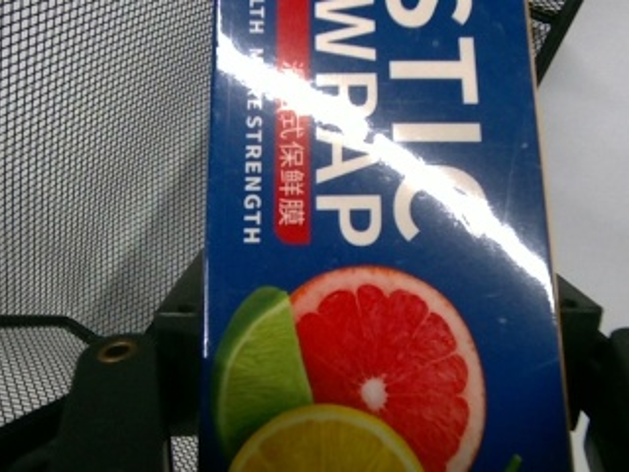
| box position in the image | [378, 246] |
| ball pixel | No ball visible |
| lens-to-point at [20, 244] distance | 0.280 meters |
